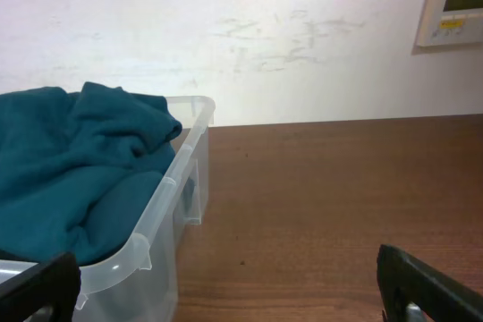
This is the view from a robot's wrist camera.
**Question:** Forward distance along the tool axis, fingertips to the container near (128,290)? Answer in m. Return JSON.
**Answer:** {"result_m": 0.057}

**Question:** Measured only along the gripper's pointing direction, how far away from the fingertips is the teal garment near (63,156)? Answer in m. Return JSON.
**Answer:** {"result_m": 0.136}

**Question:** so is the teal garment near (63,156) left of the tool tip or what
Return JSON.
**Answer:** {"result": true}

